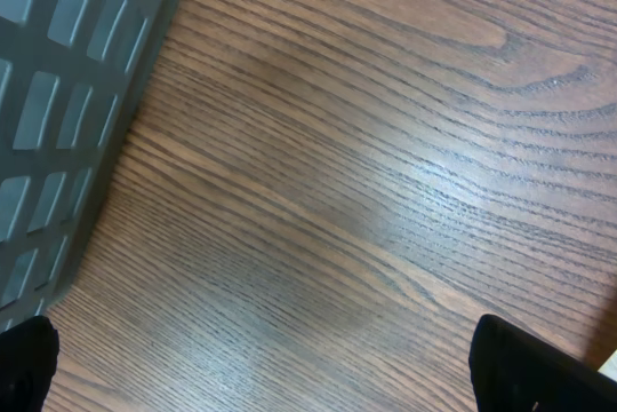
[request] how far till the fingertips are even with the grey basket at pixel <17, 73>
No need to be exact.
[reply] Still 2 in.
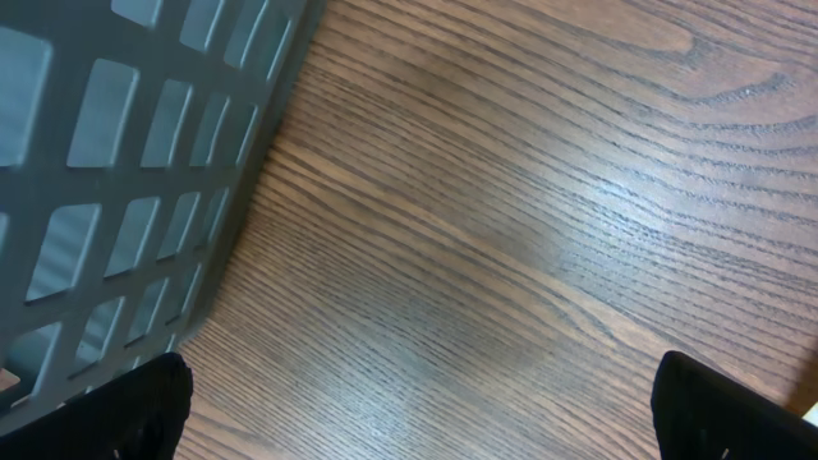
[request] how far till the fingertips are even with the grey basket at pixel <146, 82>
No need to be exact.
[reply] Still 2 in.
